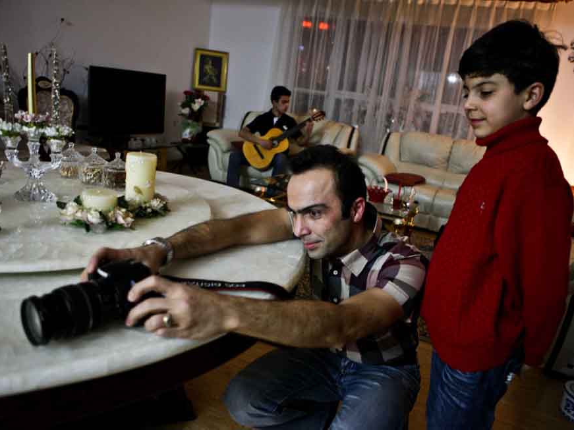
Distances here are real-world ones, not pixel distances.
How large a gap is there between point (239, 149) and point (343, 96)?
1.77 m

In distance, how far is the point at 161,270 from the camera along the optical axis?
36.1 inches

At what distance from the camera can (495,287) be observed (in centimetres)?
88

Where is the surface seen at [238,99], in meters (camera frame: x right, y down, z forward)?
(-0.73, -1.74, 6.32)

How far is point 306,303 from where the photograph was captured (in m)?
0.77

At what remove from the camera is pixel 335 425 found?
98 centimetres

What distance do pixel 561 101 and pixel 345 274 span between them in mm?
5062

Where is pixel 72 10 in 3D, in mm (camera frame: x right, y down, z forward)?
(-2219, -2119, 4414)

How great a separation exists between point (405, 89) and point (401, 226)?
3007 millimetres

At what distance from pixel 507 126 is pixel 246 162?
3789 millimetres

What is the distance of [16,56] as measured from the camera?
4.06 metres

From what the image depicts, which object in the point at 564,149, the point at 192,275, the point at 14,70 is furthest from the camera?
the point at 564,149

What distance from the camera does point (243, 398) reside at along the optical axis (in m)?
1.14

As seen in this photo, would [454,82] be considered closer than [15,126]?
No

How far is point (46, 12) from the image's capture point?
4.20m

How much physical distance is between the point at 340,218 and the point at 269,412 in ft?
1.81

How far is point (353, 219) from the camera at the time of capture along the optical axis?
109cm

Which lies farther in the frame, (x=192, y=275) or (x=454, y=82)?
(x=454, y=82)

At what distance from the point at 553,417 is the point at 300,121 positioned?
4.00 metres

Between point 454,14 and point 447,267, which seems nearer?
point 447,267

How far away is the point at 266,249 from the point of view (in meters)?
1.12

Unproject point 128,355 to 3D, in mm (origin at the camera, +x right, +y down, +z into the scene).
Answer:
(-228, 201, 610)

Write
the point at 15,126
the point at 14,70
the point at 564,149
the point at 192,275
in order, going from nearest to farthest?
the point at 192,275, the point at 15,126, the point at 14,70, the point at 564,149
